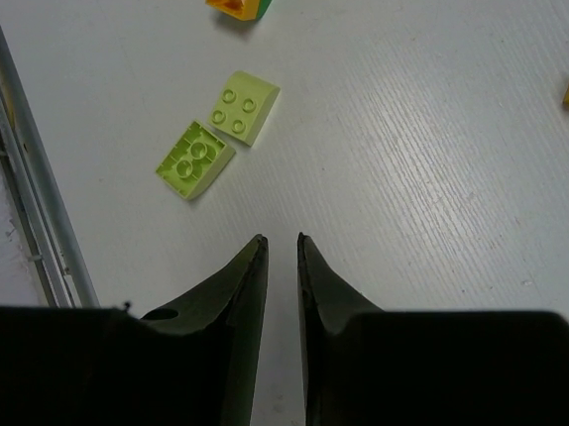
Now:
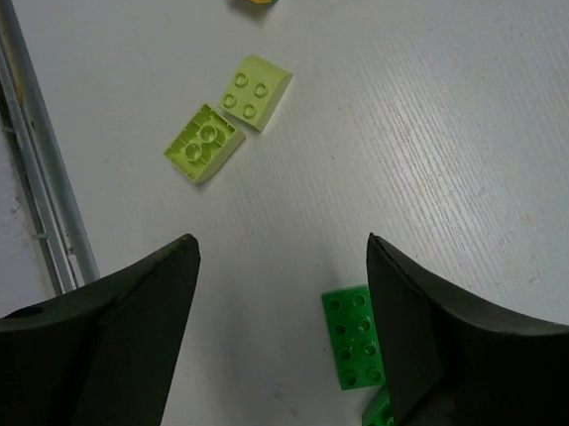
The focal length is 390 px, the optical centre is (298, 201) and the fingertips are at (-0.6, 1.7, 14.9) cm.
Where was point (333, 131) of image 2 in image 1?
[322, 142]
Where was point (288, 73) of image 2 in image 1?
[275, 88]
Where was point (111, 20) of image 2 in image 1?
[99, 41]
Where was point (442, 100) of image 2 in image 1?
[428, 108]
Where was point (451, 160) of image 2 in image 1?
[439, 167]
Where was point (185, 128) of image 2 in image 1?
[176, 145]
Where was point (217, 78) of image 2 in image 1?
[205, 95]
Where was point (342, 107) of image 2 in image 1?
[330, 119]
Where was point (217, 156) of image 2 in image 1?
[208, 171]
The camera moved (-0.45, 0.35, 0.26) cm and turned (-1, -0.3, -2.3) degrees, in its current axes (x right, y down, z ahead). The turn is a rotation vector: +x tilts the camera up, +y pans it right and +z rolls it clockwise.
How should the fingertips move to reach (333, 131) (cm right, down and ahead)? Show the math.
In image 1: (322, 142)
Lens distortion: small
Corrected for the turn = (322, 142) rotated by (1, 0.3, 2.3) degrees = (327, 136)
Shift in x = 327 − 333 = -6 px, too small to triangulate
Estimated depth ≈ 27.2 cm
Right of the camera = (x − centre x) × depth / focal length = (333 − 298) × 27.2 / 390 = 2.4 cm
Down from the camera = (y − centre y) × depth / focal length = (131 − 201) × 27.2 / 390 = -4.9 cm
Offset = (right, down, depth) − fingertips = (2.4, -4.9, 27.2) − (-0.6, 1.7, 14.9) = (3.0, -6.6, 12.3) cm
Would closing now pinch that exact spot? no
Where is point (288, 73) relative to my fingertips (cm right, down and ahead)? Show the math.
In image 1: (275, 88)
Lens distortion: small
Corrected for the turn = (275, 88) rotated by (1, 0.3, 2.3) degrees = (282, 80)
Shift in y = 80 − 73 = 7 px, too small to triangulate
Estimated depth ≈ 27.2 cm
Right of the camera = (x − centre x) × depth / focal length = (288 − 298) × 27.2 / 390 = -0.7 cm
Down from the camera = (y − centre y) × depth / focal length = (73 − 201) × 27.2 / 390 = -8.9 cm
Offset = (right, down, depth) − fingertips = (-0.7, -8.9, 27.2) − (-0.6, 1.7, 14.9) = (-0.1, -10.6, 12.3) cm
Would closing now pinch that exact spot? no
